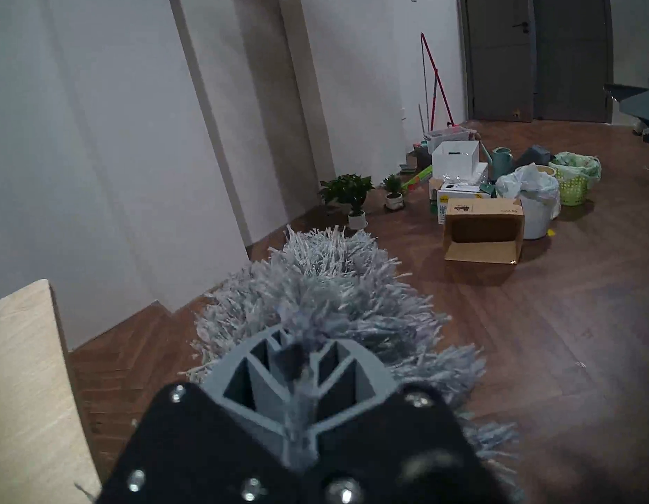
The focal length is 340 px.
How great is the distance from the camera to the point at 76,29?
103.2cm

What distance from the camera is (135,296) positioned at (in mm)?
1631

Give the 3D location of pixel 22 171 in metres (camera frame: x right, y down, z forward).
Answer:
(-1.229, -0.316, 1.160)

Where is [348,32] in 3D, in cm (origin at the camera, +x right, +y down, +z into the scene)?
(16.8, -141.4, 203.4)

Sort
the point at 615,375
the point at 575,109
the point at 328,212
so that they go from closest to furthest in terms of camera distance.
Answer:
1. the point at 615,375
2. the point at 328,212
3. the point at 575,109

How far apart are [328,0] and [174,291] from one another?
1894mm

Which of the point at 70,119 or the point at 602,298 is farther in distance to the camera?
the point at 70,119

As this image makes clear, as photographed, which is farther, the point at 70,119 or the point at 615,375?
the point at 70,119

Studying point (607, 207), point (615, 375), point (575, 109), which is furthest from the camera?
point (575, 109)

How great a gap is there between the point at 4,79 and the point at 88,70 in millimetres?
367

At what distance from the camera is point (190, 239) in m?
1.588

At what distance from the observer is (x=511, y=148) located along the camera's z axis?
9.094ft

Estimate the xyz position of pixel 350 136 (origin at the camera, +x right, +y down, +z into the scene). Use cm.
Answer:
(18.3, -77.8, 225.2)

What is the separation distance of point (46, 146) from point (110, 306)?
797 mm

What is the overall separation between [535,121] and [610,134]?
2.940 feet

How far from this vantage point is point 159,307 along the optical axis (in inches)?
65.85

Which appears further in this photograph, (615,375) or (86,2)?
(86,2)

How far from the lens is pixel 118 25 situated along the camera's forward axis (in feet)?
3.728

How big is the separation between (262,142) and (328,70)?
60.5cm

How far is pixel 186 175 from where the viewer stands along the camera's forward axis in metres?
1.502

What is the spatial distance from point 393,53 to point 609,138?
2015 millimetres

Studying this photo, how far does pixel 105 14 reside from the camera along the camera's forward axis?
3.570ft

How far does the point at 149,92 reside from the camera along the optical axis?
1296mm
